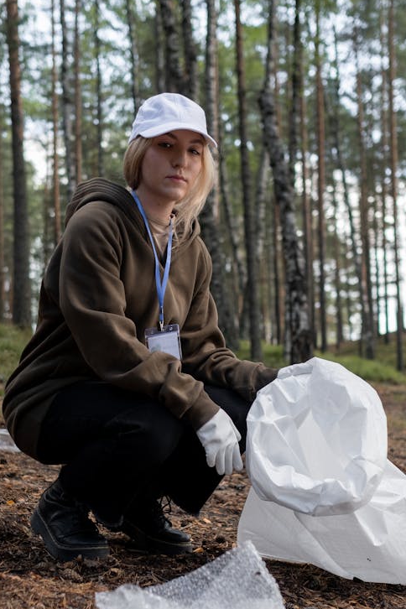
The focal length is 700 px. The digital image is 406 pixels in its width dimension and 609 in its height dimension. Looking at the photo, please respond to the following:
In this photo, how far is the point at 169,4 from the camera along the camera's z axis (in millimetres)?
10882

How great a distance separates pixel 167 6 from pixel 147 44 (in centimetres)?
889

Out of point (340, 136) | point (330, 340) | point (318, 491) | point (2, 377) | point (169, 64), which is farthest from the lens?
point (330, 340)

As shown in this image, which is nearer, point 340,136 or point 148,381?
point 148,381

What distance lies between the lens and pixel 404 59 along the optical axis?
20356mm

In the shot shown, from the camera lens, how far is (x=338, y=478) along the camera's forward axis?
90.9 inches

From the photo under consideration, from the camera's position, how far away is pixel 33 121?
24.2m

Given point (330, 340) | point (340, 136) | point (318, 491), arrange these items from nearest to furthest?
point (318, 491) → point (340, 136) → point (330, 340)

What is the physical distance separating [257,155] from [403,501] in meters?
21.8

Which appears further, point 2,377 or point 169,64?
point 169,64

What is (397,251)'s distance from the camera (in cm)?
1847

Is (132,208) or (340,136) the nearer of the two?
(132,208)

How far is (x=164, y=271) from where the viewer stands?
261 cm

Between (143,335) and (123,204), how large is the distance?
0.48m

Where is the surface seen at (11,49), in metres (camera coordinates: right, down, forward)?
(-2.98, -3.93, 11.06)

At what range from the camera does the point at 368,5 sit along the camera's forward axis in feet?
66.6

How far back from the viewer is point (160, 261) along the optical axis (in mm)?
2651

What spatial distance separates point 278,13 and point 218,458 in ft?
43.3

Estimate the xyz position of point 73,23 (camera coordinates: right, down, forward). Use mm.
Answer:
(-3208, -6914, 17703)

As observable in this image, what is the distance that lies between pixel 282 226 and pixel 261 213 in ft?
25.5

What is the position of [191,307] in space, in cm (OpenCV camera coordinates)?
(-5, 1, 288)

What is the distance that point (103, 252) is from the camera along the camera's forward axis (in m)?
2.35

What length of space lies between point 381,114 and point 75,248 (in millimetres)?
20729
